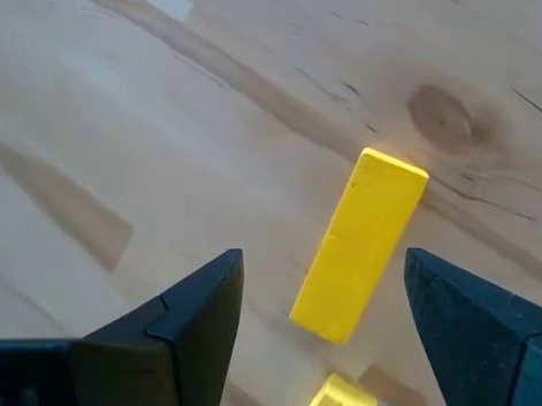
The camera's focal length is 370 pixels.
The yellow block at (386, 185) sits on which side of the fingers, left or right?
I'm going with right.

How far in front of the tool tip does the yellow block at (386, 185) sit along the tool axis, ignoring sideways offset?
Close to 1.1 inches.

